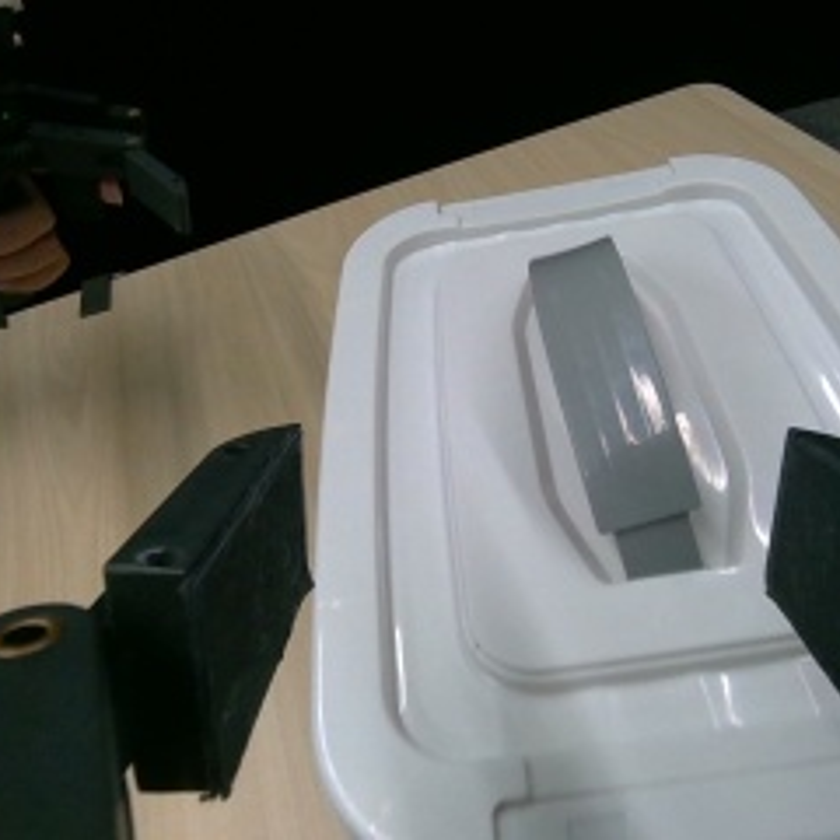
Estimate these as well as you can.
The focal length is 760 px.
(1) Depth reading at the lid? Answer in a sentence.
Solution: Along the camera's viewing axis, the lid is 20 centimeters out.
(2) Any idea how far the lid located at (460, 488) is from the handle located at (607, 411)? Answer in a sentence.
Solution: The actual distance between the lid and the handle is close to 5 centimeters.
